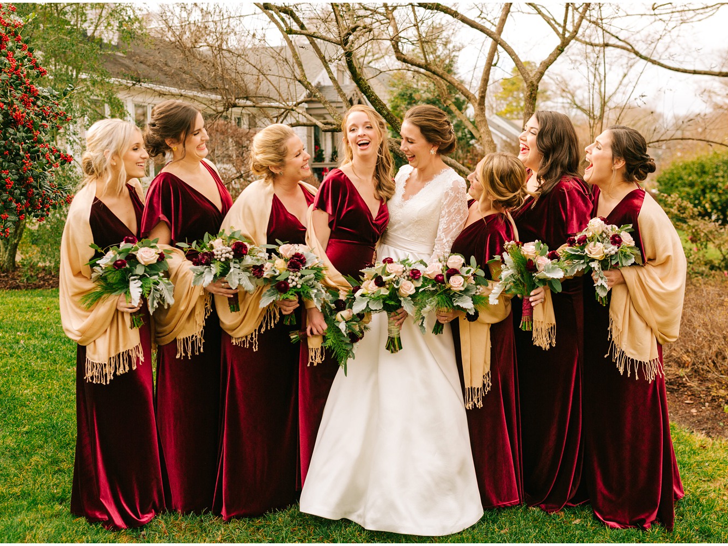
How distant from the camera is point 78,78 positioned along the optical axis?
13288 mm

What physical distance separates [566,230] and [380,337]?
1459 millimetres

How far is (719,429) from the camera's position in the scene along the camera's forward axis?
6221 millimetres

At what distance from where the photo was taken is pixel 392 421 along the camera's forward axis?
13.5 feet

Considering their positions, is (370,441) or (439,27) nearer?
(370,441)

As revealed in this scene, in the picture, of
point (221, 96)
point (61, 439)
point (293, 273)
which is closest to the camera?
point (293, 273)

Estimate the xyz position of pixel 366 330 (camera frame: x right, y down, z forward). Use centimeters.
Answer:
(1, 37, 415)

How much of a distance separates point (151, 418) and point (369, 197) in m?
2.10

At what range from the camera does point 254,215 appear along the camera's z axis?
427cm

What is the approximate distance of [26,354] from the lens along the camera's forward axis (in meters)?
7.97

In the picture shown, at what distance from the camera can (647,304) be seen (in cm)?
408

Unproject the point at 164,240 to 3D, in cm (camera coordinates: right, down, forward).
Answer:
(-132, -22, 423)

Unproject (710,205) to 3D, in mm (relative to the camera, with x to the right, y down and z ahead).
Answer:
(9480, -1845, 17100)

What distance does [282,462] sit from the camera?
14.5 ft

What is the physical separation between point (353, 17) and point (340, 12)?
8.7 inches

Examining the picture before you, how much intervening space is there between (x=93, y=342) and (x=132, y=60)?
36.0 ft

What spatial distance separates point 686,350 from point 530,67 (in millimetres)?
7141

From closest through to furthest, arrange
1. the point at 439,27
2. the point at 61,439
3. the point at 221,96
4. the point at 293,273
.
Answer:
the point at 293,273 → the point at 61,439 → the point at 439,27 → the point at 221,96

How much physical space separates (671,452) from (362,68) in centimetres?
626

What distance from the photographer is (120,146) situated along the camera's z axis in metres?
4.16

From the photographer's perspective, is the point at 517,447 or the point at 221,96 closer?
the point at 517,447

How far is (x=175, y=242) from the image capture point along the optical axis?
13.9 ft

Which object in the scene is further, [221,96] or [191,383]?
[221,96]
